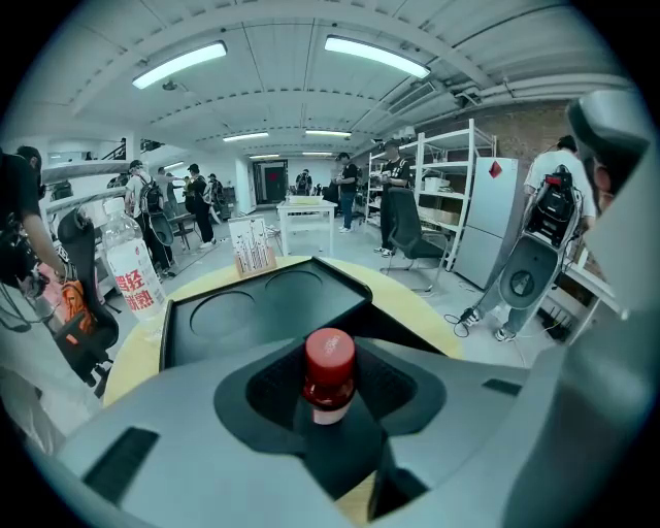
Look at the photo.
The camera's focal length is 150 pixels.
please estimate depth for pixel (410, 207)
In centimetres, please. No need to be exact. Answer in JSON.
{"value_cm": 118}
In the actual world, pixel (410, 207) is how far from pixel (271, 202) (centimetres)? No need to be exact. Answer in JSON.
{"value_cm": 530}
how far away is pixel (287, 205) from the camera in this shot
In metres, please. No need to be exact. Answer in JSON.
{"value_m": 1.45}
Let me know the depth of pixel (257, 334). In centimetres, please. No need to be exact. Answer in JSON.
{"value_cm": 14}
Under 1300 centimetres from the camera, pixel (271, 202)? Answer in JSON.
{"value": true}
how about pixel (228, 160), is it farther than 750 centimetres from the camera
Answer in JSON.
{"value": false}
